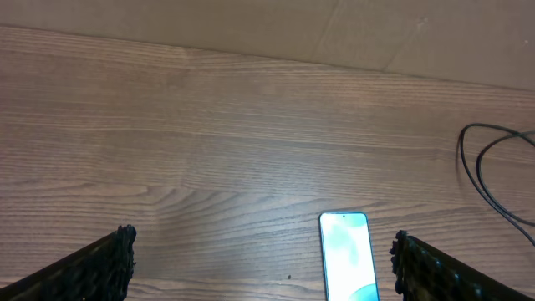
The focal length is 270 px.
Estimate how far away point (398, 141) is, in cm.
48.3
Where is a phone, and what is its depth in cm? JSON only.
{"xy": [346, 242], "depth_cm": 40.2}
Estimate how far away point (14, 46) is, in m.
0.438
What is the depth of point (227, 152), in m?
0.431
